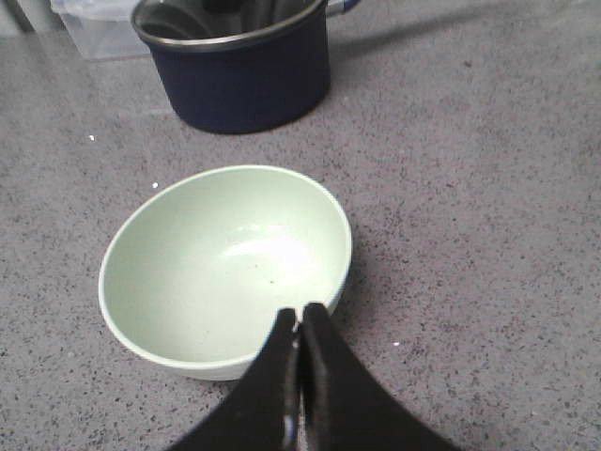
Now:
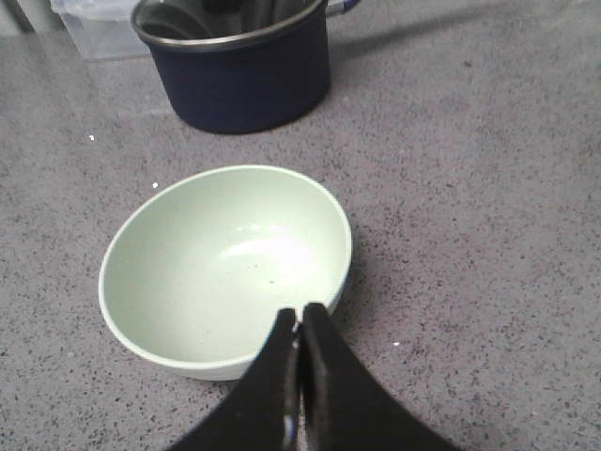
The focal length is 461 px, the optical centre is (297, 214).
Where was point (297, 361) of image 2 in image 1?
on the gripper
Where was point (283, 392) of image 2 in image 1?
on the gripper
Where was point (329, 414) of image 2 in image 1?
on the gripper
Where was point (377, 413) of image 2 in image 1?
on the gripper
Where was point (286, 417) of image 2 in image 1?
on the gripper
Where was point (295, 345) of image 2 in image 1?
on the gripper
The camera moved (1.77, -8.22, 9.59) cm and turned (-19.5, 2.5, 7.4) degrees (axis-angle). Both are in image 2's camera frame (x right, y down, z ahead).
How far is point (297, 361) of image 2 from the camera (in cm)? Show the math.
Same point in image 1: it moves with the camera, so can't triangulate
Estimated depth: about 8.8 cm
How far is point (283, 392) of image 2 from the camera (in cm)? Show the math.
Same point in image 1: it moves with the camera, so can't triangulate
Estimated depth: about 7.7 cm
